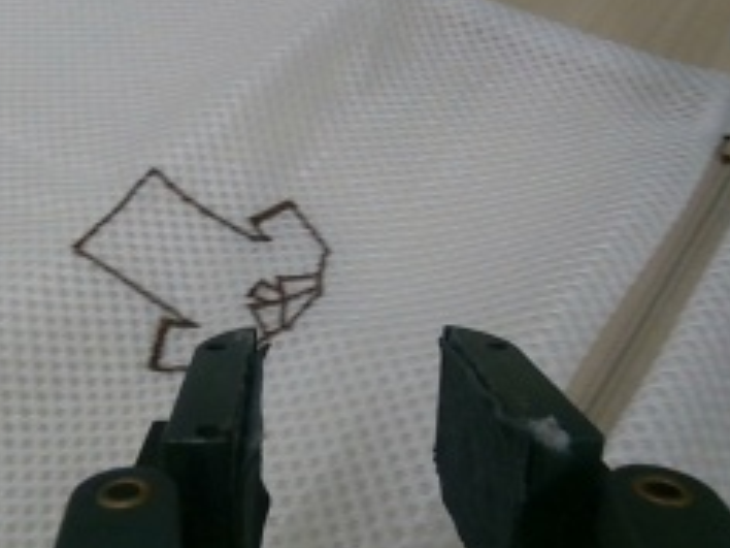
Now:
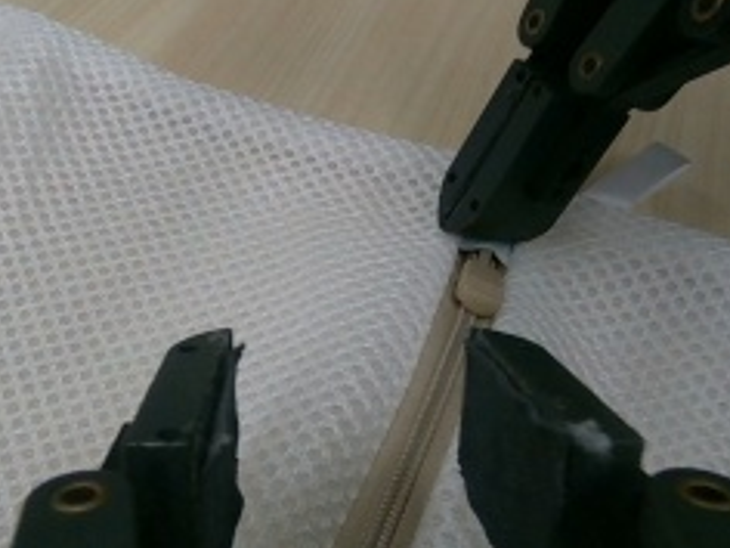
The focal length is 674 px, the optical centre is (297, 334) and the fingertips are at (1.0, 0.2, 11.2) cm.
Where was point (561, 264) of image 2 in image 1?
out of view
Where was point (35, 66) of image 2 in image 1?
out of view
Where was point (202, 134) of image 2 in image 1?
[496, 43]
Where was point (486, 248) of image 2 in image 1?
out of view
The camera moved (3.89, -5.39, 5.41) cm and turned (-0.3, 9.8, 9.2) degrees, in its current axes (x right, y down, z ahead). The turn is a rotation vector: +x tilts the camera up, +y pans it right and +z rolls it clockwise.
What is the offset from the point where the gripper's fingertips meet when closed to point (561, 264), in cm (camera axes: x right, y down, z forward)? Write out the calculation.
Match in image 1: out of view, so can't triangulate
Estimated depth ≈ 15.9 cm
Right of the camera = (x - centre x) · depth / focal length = (561 - 297) · 15.9 / 674 = 6.2 cm
Down from the camera = (y - centre y) · depth / focal length = (264 - 334) · 15.9 / 674 = -1.7 cm
From the fingertips = (right, down, depth) - fingertips = (6.2, -1.7, 15.9) - (1.0, 0.2, 11.2) = (5.2, -1.9, 4.7) cm
Is that point where the fingertips would close? no
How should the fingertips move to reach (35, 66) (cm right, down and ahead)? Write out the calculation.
Match in image 1: out of view, so can't triangulate
Estimated depth ≈ 18.5 cm
Right of the camera = (x - centre x) · depth / focal length = (35 - 297) · 18.5 / 674 = -7.2 cm
Down from the camera = (y - centre y) · depth / focal length = (66 - 334) · 18.5 / 674 = -7.4 cm
From the fingertips = (right, down, depth) - fingertips = (-7.2, -7.4, 18.5) - (1.0, 0.2, 11.2) = (-8.2, -7.6, 7.3) cm
Is that point where the fingertips would close? no
